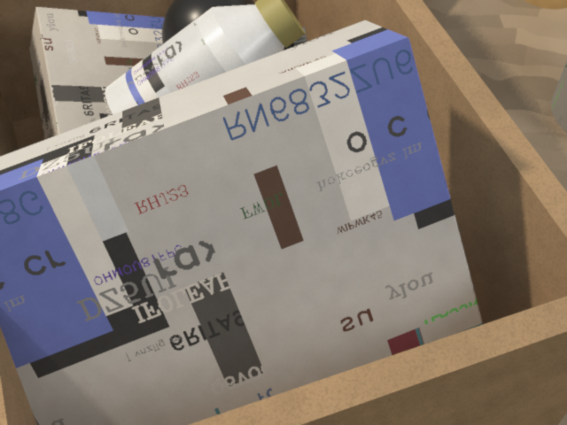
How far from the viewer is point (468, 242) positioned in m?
0.414

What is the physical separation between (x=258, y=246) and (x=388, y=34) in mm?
103

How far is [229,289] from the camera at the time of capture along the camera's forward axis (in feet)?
1.059

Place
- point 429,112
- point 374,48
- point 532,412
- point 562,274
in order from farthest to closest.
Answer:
point 429,112 > point 532,412 > point 562,274 > point 374,48

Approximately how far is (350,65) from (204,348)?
5.35 inches

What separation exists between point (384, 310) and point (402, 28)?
0.166m

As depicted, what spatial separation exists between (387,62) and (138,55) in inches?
9.72

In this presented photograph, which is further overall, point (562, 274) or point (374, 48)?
point (562, 274)

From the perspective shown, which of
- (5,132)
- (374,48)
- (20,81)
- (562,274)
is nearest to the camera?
(374,48)

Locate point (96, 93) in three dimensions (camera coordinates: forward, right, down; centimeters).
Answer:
(46.9, -11.6, -7.4)

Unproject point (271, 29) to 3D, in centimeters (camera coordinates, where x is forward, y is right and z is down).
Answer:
(41.0, -0.6, -9.9)

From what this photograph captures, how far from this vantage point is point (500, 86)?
620mm

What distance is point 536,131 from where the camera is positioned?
59.0 centimetres

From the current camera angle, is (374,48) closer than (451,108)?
Yes

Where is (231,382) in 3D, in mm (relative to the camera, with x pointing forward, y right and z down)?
(339, -23, 76)

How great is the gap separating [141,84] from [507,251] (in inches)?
8.34

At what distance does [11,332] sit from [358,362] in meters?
0.152

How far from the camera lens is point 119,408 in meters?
0.333

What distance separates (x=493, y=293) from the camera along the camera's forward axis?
40.2 cm

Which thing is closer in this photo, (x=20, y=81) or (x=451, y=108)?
(x=451, y=108)

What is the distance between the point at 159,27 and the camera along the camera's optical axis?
525 millimetres

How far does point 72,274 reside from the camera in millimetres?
307

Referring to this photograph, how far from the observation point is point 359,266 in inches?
13.02
